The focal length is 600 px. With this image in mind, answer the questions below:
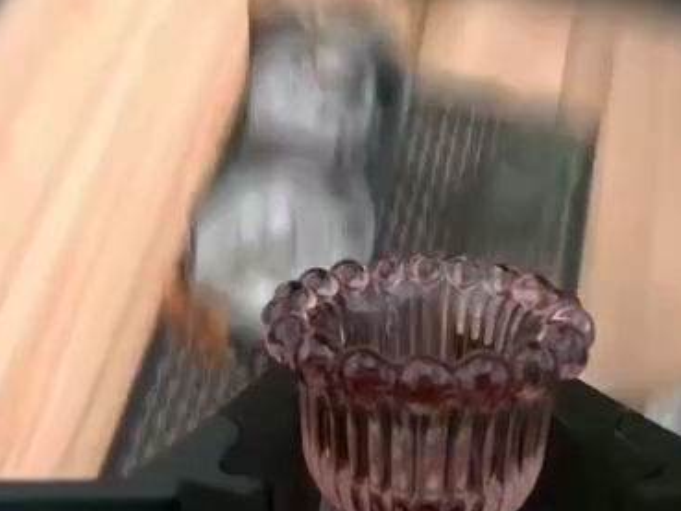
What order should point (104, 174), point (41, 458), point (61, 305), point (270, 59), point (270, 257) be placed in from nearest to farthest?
point (270, 257)
point (270, 59)
point (41, 458)
point (61, 305)
point (104, 174)

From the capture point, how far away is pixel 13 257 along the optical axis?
1.558 feet

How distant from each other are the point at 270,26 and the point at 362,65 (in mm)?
48

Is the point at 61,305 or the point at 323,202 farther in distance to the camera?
the point at 61,305

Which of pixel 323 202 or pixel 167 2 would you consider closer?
pixel 323 202

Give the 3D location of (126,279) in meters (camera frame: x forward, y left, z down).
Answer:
(0.470, 0.167, 0.019)

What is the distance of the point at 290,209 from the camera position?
25.5cm

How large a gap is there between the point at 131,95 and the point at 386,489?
53.0 centimetres

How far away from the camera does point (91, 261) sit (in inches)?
18.70

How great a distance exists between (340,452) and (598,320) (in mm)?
449

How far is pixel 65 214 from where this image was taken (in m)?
0.489

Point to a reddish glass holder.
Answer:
[427, 386]

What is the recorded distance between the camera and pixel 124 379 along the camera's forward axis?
442 millimetres

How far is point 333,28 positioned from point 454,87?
0.908 ft

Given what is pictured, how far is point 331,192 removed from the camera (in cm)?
25.7

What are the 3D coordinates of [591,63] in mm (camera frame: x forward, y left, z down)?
(558, -237, -181)

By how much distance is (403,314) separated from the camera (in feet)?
0.289

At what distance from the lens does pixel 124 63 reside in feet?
1.785
